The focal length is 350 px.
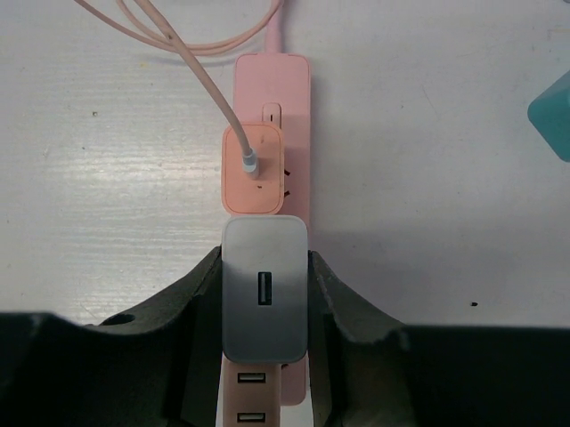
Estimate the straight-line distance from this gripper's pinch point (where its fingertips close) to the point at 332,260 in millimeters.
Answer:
85

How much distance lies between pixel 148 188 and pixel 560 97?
0.256 m

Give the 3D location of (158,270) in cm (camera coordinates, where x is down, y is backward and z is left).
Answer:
(3.5, -22.2, 8.0)

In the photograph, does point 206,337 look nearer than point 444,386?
No

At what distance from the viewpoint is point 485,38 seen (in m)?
0.225

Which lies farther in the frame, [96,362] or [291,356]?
[291,356]

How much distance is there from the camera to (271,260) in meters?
0.126

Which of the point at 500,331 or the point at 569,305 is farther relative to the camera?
the point at 569,305

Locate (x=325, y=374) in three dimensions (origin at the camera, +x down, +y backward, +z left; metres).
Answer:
(0.037, -0.080, -0.010)

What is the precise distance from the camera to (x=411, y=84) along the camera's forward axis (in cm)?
22.5

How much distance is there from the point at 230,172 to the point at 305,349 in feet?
0.261

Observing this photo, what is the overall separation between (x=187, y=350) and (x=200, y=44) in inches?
7.90

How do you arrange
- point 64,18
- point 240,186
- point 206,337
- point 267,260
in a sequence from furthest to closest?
point 64,18 > point 240,186 > point 267,260 > point 206,337

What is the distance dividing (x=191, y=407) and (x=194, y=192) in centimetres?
15.5

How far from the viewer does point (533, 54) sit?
22.7 cm

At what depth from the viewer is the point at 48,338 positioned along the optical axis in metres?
0.037

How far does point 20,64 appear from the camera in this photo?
0.217m

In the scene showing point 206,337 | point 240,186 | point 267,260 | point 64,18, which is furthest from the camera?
point 64,18

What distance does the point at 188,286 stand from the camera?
0.323 ft

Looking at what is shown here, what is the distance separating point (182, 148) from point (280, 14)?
0.106 meters

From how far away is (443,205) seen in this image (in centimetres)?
22.7

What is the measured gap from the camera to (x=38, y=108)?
21.8 cm

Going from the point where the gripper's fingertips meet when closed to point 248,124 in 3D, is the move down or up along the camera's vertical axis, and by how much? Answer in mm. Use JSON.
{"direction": "up", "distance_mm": 59}

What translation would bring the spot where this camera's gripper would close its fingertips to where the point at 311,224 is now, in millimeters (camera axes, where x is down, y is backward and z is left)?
(-12, -75, -24)

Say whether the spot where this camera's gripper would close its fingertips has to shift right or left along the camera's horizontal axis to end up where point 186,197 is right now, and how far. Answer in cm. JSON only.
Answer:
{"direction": "left", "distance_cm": 5.6}

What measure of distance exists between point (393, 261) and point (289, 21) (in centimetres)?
16.8

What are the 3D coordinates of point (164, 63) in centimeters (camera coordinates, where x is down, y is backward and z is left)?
(-9.7, -21.9, 7.6)
